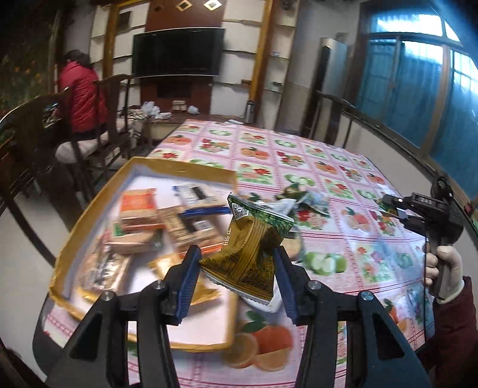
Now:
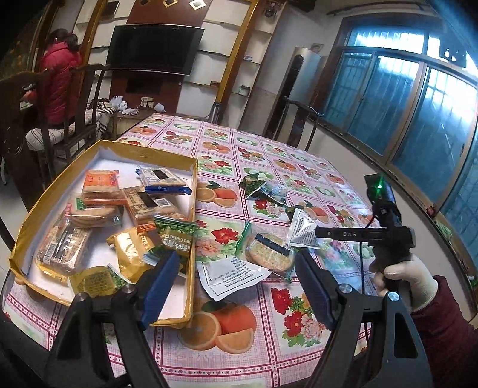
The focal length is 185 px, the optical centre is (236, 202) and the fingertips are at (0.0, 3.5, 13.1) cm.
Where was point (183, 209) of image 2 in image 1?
[224, 231]
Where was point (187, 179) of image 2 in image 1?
[227, 195]
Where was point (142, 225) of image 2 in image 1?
[183, 252]
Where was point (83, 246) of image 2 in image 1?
[124, 273]
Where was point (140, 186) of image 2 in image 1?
[179, 205]
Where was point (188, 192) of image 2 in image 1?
[228, 212]
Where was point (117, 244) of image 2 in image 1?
[159, 270]
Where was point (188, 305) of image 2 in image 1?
[228, 333]
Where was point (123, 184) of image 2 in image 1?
[161, 203]
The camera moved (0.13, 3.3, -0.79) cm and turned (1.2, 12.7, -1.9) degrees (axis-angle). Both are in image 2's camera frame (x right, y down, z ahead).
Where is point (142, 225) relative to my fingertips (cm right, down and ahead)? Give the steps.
Match in image 1: (183, 252)
Lens distortion: large, but it has little effect on this depth
With the camera's turn undone = (183, 252) rotated by (-1.2, -12.7, 1.9) degrees = (132, 259)
Parallax in y = 259 - 225 = 34 px
Pixels from centre = 259 - 202 = 57 px
Depth = (focal length * move down - pixels from centre * move ahead) / parallax = (185 * 3.3 - 57 * (-0.79)) / 34 = (610.5 - (-45.03)) / 34 = 655.53 / 34 = 19.3 cm
Right of the camera: about -11.0 cm
Down from the camera: about 2.8 cm
Offset = (right, down, depth) - fingertips = (-11.0, 2.8, 19.3) - (0.0, 3.5, 13.1) = (-11.0, -0.7, 6.2) cm
Between the fingers? no
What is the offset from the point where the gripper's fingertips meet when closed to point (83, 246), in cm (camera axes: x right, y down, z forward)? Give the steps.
Match in image 1: (124, 273)
Lens distortion: too large to triangulate
Estimated depth: about 15.4 cm
Right of the camera: about -17.7 cm
Down from the camera: about 5.2 cm
Offset = (right, down, depth) - fingertips = (-17.7, 5.2, 15.4) - (0.0, 3.5, 13.1) = (-17.7, 1.7, 2.3) cm
Between the fingers? no
